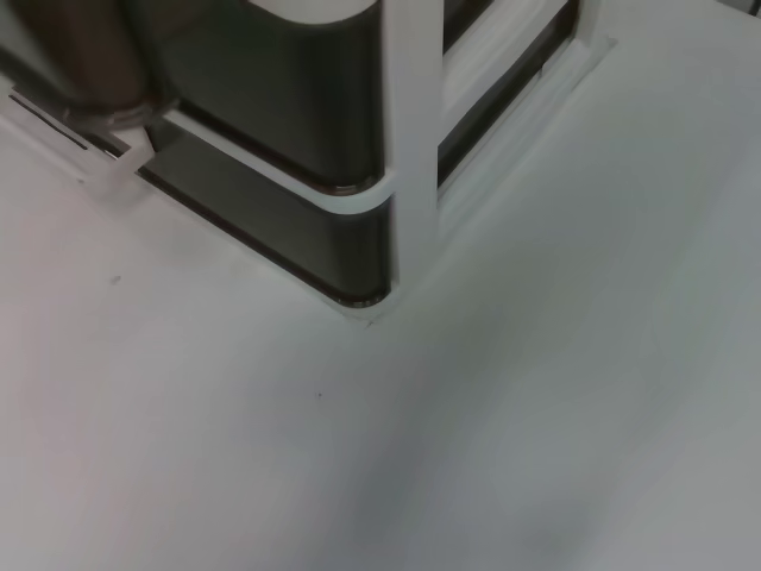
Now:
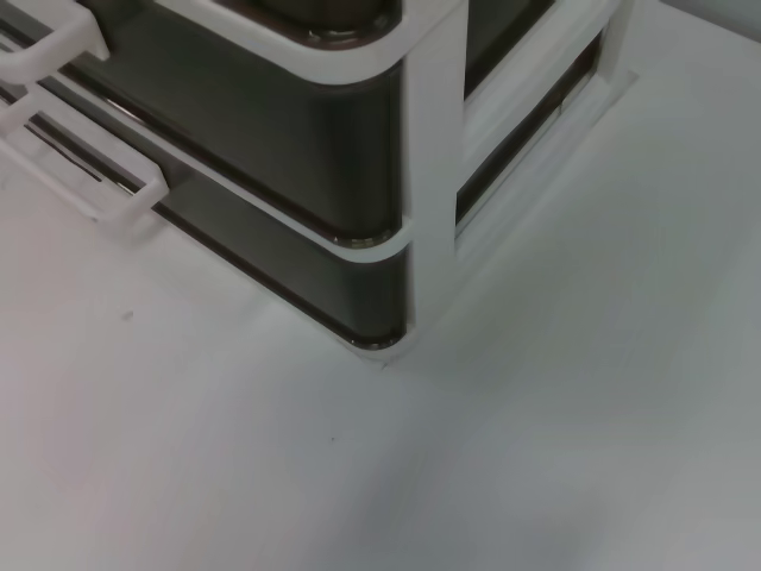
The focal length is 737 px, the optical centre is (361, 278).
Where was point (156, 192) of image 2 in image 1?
[141, 155]
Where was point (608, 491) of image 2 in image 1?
[587, 439]
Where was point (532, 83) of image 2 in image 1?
[510, 39]
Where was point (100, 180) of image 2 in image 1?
[86, 148]
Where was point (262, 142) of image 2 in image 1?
[245, 89]
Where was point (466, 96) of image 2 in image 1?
[445, 51]
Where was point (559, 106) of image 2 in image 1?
[539, 70]
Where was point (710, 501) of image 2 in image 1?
[686, 447]
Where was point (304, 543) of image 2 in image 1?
[292, 493]
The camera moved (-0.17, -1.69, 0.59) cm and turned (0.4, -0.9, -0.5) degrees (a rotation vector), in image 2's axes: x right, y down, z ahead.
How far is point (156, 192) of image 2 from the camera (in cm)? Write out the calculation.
In image 1: (141, 155)
Lens distortion: small
Corrected for the turn = (141, 155) rotated by (-0.4, 0.9, 0.5) degrees = (155, 159)
Shift in y = 159 - 192 = -33 px
Pixels from centre = 159 - 278 = -119 px
Depth = (focal length * move down - pixels from centre * move ahead) / shift = (737 * (-1.69) - (-119) * 0.59) / (-33) = (-1245.53 - (-70.21)) / (-33) = -1175.32 / (-33) = 35.6 cm
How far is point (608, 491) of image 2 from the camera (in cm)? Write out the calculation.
In image 1: (587, 439)
Lens distortion: small
Corrected for the turn = (587, 439) rotated by (-0.4, 0.9, 0.5) degrees = (599, 447)
Shift in y = 447 - 491 = -44 px
Pixels from centre = 447 - 278 = 169 px
Depth = (focal length * move down - pixels from centre * move ahead) / shift = (737 * (-1.69) - 169 * 0.59) / (-44) = (-1245.53 - 99.71) / (-44) = -1345.24 / (-44) = 30.6 cm
